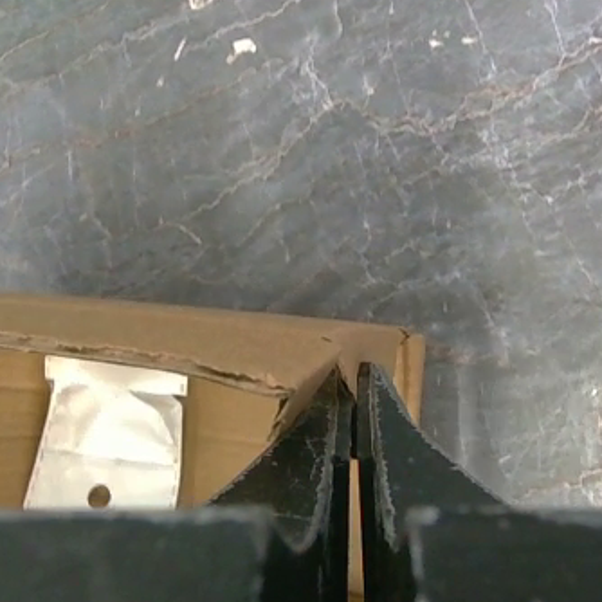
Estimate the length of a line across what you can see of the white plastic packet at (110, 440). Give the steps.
True span ≈ 4.4 cm
Edges: (43, 432), (181, 450)
Span in pixels = √((181 − 43)² + (450 − 432)²) = 139 px
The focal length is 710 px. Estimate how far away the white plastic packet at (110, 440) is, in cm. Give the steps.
Depth = focal length × true span ÷ span in pixels = 710 × 4.4 ÷ 139 = 22.5 cm
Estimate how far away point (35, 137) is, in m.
0.250
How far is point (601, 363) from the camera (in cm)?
20.8
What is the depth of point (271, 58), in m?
0.235
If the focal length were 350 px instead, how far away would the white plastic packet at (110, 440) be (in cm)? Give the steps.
Depth = focal length × true span ÷ span in pixels = 350 × 4.4 ÷ 139 = 11.1 cm
